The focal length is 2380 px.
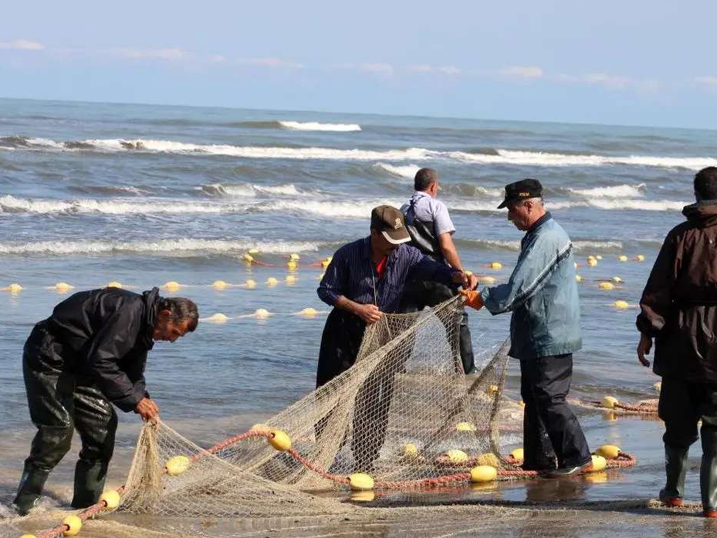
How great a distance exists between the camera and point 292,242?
38.8 metres

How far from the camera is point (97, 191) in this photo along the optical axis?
161 feet

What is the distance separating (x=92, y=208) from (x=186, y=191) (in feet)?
29.1

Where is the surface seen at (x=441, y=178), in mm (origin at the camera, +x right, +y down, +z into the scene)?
(2321, -2514, 66292)

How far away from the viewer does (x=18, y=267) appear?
30.5 meters

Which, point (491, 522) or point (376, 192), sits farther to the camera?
point (376, 192)

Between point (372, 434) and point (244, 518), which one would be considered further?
point (372, 434)

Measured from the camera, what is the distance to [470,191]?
6072 centimetres

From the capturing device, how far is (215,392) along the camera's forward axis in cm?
1789

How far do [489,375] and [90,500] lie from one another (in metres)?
3.36

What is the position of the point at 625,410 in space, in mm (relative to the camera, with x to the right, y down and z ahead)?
(1950, 1031, 17367)

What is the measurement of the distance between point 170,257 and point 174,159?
104 ft

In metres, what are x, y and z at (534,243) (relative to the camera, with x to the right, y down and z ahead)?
(0.89, -0.13, 12.08)

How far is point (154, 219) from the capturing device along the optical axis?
42.8 m

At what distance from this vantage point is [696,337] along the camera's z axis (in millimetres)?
10256

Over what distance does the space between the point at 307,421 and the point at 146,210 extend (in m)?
32.8

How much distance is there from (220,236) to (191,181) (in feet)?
54.5

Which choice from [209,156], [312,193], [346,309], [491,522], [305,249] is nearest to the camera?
[491,522]

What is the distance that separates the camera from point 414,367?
14.1 m

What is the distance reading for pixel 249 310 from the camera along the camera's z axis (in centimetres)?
2595

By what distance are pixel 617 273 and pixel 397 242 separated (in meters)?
23.8

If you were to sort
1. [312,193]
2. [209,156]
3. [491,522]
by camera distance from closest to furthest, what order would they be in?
[491,522] < [312,193] < [209,156]

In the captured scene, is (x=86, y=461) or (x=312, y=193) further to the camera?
(x=312, y=193)
